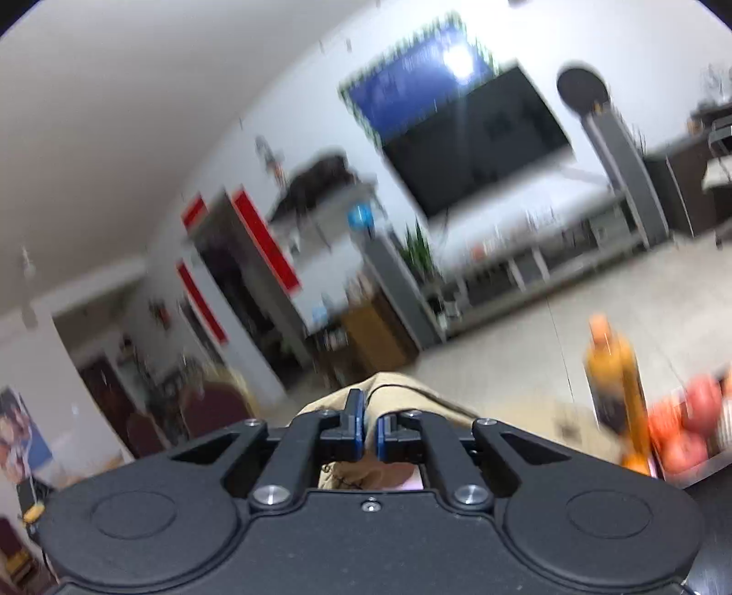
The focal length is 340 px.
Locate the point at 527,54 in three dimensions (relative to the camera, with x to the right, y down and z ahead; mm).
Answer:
(1119, -1886, 1704)

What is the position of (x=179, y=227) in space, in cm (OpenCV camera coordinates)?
(-220.4, -100.4, 332.6)

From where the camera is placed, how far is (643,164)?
158.5 centimetres

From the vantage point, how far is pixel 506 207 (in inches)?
87.35

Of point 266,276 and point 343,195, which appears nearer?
point 343,195

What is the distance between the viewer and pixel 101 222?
261.0 cm

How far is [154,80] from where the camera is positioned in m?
1.603

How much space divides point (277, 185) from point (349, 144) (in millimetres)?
755

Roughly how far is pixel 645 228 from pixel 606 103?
0.917 metres

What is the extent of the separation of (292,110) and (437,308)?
2071 mm

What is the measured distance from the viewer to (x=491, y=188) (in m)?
2.206

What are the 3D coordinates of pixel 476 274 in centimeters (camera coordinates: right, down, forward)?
(76.9, -30.1, 240.8)

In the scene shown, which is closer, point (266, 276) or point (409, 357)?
point (409, 357)

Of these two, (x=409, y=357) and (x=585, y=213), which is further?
(x=409, y=357)

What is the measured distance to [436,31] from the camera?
1.856 meters

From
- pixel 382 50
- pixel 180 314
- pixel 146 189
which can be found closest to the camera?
pixel 382 50

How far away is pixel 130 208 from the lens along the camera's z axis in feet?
9.110

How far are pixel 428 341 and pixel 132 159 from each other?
3.049m

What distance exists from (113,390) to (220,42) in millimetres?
4363

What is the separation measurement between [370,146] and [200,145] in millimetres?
1705

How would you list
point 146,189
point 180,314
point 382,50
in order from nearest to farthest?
point 382,50
point 146,189
point 180,314

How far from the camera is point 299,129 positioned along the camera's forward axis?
2.509 metres

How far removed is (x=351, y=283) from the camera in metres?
2.649
